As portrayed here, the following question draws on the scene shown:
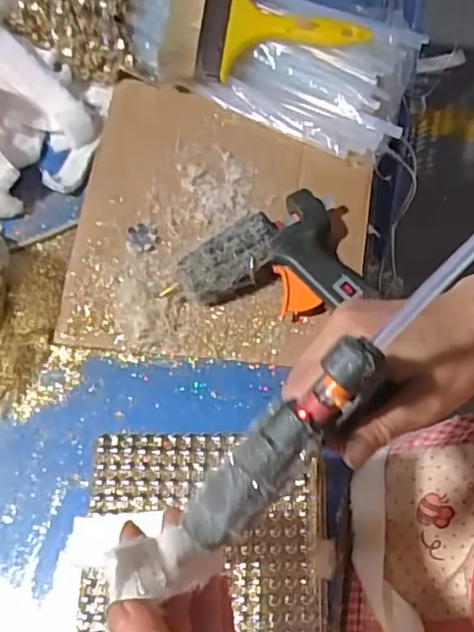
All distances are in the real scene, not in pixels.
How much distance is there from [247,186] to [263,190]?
0.02 m

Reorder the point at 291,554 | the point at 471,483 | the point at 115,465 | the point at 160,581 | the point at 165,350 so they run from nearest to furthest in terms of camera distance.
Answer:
the point at 160,581
the point at 291,554
the point at 115,465
the point at 471,483
the point at 165,350

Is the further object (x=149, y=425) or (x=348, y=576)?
(x=149, y=425)

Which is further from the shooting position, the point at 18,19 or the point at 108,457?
the point at 18,19

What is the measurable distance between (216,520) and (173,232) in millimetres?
431

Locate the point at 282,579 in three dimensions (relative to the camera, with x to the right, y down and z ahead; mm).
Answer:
(27, 165, 342)

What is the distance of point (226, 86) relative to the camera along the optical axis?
0.69 metres

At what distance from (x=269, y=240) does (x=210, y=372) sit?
0.14 metres

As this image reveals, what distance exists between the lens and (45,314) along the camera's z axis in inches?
24.86

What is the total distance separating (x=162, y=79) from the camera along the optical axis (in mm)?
702

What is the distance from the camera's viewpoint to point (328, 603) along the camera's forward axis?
46.0cm

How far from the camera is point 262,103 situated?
2.221 ft

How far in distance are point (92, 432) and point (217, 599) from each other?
0.30 metres

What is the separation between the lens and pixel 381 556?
47.8cm

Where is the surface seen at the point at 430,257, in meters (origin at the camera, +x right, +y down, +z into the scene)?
(0.465, -0.136, 1.366)

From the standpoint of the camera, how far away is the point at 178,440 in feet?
1.29

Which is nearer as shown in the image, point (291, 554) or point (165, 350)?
point (291, 554)

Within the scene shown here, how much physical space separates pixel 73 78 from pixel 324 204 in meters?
0.31

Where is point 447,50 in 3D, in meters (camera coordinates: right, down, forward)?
(0.604, -0.732, 1.695)

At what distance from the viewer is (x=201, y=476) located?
0.38 meters

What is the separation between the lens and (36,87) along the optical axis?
710mm

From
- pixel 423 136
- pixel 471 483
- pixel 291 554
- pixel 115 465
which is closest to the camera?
pixel 291 554

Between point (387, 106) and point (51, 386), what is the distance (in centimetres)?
45.8
